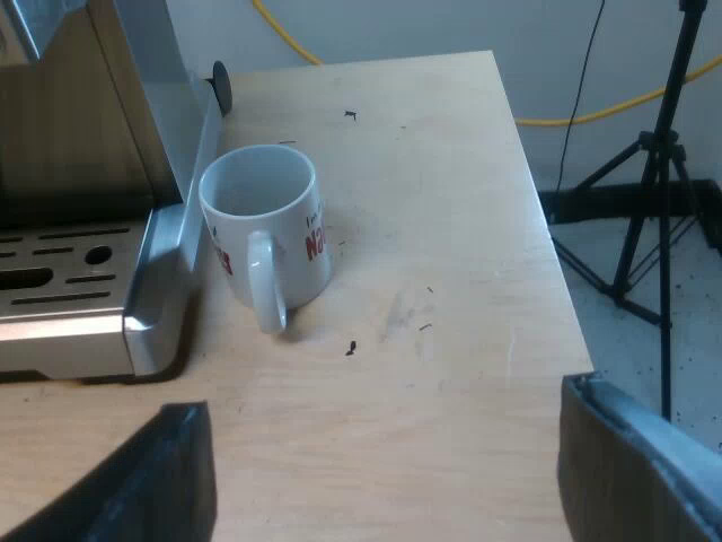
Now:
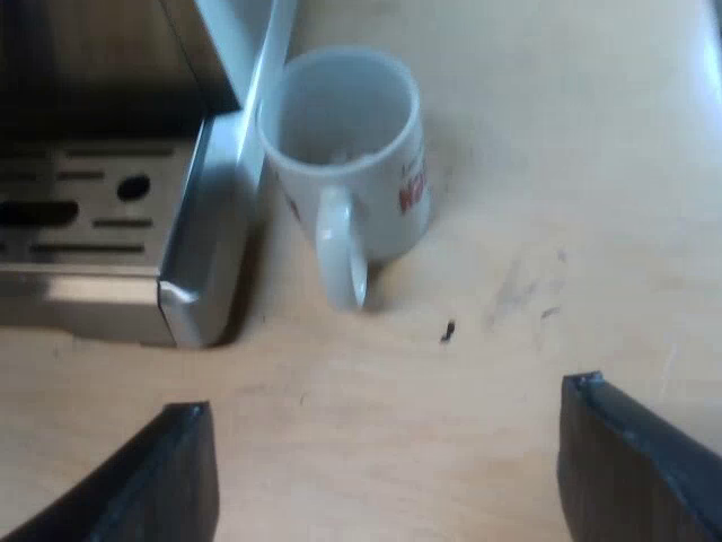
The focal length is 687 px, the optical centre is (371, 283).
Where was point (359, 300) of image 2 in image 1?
[282, 325]
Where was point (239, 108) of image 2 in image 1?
[180, 202]
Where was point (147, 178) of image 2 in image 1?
[109, 249]
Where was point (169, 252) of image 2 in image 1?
[131, 293]
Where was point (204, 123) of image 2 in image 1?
[153, 211]
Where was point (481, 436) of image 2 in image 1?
[383, 415]
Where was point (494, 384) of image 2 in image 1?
[390, 379]
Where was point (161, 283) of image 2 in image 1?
[125, 317]
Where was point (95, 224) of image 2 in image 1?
[67, 281]
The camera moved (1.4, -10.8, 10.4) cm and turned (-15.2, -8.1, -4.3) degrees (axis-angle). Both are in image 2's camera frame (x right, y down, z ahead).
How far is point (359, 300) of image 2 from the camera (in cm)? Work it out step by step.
In image 1: (282, 325)
Lens distortion: small
Corrected for the turn = (282, 325) rotated by (15.2, 8.1, 4.3) degrees = (383, 138)
Disparity in y = 138 - 300 = -162 px
Pixels from centre = 138 - 283 = -145 px
Depth = (focal length * move down - pixels from centre * move ahead) / disparity = (687 * (-10.8) - (-145) * 10.4) / (-162) = (-7419.6 - (-1508)) / (-162) = -5911.6 / (-162) = 36.5 cm
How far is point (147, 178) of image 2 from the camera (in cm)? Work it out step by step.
In image 1: (109, 249)
Lens distortion: small
Corrected for the turn = (109, 249) rotated by (15.2, 8.1, 4.3) degrees = (215, 48)
Disparity in y = 48 - 178 = -130 px
Pixels from centre = 48 - 283 = -235 px
Depth = (focal length * move down - pixels from centre * move ahead) / disparity = (687 * (-10.8) - (-235) * 10.4) / (-130) = (-7419.6 - (-2444)) / (-130) = -4975.6 / (-130) = 38.3 cm
